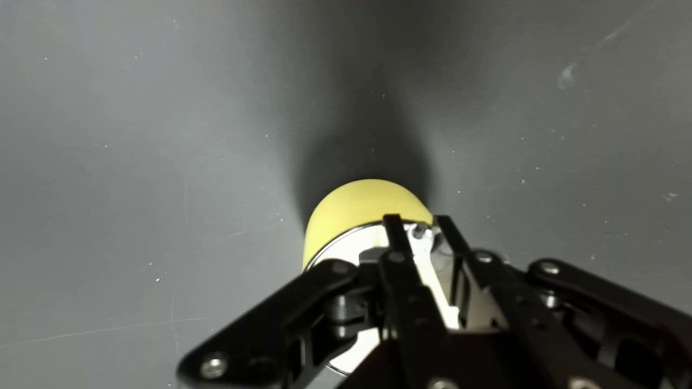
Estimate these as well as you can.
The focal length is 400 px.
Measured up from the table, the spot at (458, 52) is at zero millimetres.
